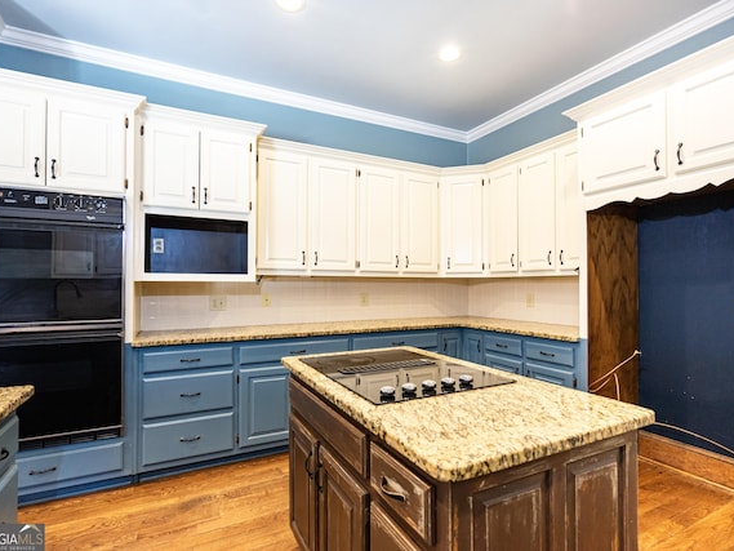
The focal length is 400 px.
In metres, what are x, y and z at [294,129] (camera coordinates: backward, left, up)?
(-3.49, 0.63, 1.28)

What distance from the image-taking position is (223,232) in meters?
2.93

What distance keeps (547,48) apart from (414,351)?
2313mm

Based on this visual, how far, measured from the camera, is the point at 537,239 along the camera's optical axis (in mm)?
3172

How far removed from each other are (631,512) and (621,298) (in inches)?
80.5

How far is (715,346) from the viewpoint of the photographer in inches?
96.0

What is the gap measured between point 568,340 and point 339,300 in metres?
1.93

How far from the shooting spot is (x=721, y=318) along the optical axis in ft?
7.89

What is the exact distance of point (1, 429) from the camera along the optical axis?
1.27m

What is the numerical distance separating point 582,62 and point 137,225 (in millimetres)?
3345

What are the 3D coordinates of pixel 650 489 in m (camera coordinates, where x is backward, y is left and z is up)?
(-2.36, -1.71, -1.29)

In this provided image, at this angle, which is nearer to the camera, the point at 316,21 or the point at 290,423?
the point at 290,423

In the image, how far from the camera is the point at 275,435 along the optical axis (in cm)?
286

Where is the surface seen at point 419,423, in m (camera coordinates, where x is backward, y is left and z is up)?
(-1.02, -0.14, -0.38)

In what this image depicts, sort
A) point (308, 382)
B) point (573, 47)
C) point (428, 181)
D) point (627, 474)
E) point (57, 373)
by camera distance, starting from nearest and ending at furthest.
point (627, 474) → point (308, 382) → point (57, 373) → point (573, 47) → point (428, 181)

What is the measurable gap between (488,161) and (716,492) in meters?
3.13

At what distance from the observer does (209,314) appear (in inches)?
125

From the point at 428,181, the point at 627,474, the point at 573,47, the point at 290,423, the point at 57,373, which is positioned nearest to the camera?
the point at 627,474

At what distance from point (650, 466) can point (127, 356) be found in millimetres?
3492

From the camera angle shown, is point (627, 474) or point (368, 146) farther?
point (368, 146)

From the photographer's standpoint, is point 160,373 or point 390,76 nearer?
point 160,373

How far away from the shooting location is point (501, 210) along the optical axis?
3.53 meters

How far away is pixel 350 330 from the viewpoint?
3.09 meters
